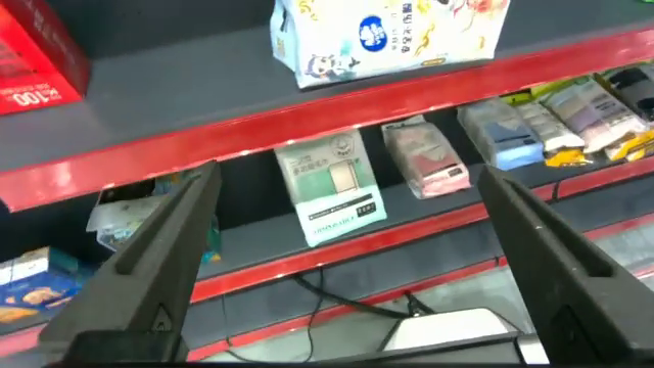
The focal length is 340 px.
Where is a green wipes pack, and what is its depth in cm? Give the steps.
Location: (323, 164)
Endpoints: (291, 199), (371, 171)
Size in the image = sqrt((371 - 291)^2 + (199 - 171)^2) = 85 px
Actual size: about 17.7 cm
Distance = focal length * actual size / size in the image = 340 * 17.7 / 85 = 70.8 cm
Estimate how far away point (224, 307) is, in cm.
111.8
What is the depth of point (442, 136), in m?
0.797
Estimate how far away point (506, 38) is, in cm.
38.7
